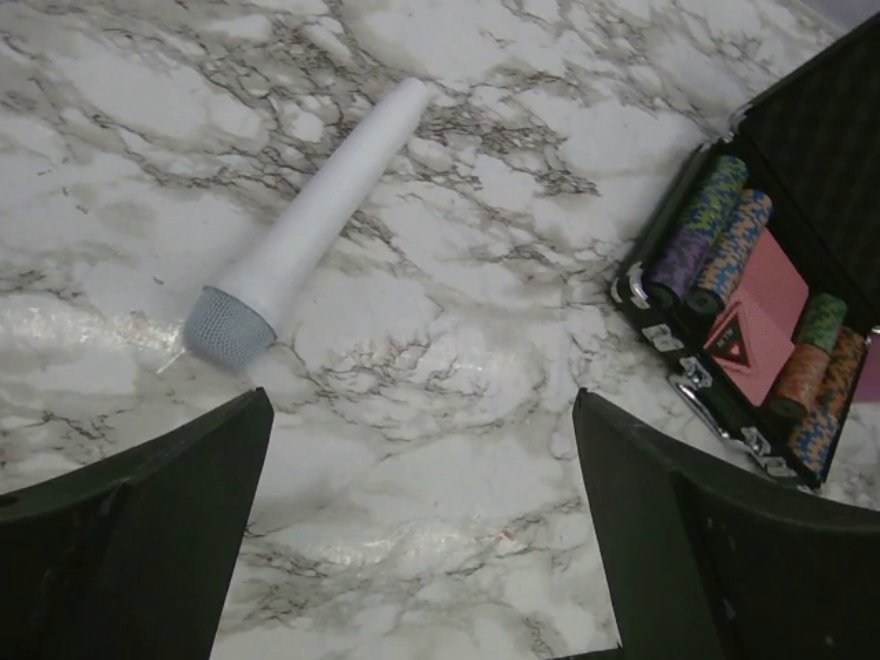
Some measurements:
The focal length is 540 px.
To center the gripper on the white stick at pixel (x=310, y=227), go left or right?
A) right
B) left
B) left
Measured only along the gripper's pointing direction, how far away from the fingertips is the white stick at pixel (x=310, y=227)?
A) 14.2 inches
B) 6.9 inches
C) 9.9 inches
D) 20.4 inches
B) 6.9 inches
